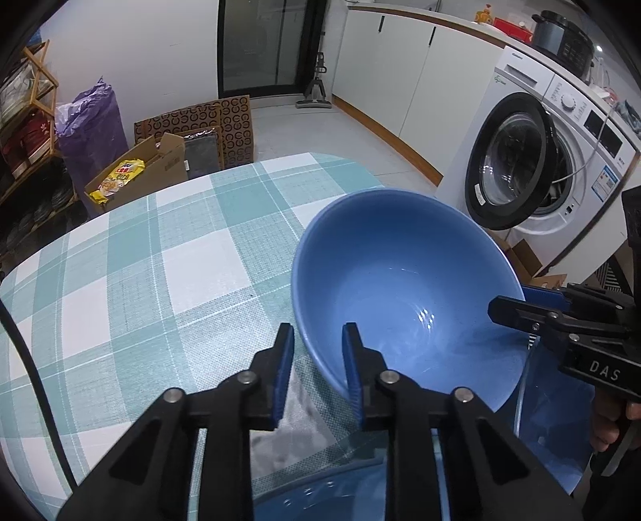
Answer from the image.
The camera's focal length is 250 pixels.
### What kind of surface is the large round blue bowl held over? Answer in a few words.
A table with a checked cloth

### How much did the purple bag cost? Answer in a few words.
Can't tell from the photo

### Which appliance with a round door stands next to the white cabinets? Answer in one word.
Washer

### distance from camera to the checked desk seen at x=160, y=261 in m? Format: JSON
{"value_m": 0.209}

